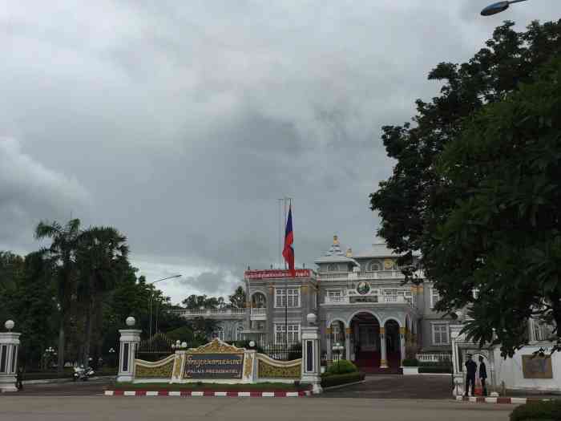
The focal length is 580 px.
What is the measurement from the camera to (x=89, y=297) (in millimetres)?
34812

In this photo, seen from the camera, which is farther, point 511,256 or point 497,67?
point 497,67

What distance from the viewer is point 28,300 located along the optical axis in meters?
40.5

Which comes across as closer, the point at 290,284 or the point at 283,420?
the point at 283,420

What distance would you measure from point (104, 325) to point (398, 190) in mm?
36926

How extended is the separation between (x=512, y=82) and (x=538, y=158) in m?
14.8

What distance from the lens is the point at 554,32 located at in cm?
2056

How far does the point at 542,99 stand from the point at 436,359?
38197 mm

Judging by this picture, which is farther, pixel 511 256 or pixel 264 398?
pixel 264 398

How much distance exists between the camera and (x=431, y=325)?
52.2 meters

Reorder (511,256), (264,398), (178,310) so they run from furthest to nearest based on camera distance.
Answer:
(178,310) > (264,398) > (511,256)

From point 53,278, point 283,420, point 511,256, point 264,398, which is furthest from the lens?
point 53,278

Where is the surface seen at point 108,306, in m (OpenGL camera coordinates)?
(-14.05, -7.86, -47.53)

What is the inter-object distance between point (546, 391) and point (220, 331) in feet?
144

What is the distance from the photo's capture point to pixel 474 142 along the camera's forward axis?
26.7 ft

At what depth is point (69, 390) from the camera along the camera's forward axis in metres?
24.3

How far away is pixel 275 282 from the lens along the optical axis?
174 ft

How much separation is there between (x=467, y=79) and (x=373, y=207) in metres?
6.03

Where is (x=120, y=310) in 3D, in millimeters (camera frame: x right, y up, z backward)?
(-15190, -9517, -55250)

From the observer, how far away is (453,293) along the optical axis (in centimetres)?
830

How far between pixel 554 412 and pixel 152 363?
18.4 meters

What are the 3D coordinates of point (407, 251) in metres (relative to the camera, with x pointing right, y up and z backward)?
(5.27, -1.70, -24.12)

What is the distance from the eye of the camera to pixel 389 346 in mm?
50594
